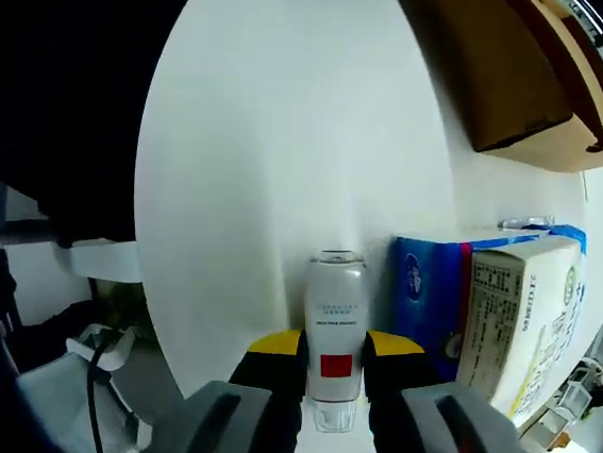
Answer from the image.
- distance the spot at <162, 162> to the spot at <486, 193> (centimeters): 24.0
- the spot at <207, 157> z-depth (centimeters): 13.0
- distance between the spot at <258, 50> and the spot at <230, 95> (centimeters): 4.5
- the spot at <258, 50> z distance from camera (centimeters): 12.8
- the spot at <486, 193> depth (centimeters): 12.7
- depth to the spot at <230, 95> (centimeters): 12.9
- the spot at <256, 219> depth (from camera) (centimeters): 13.0
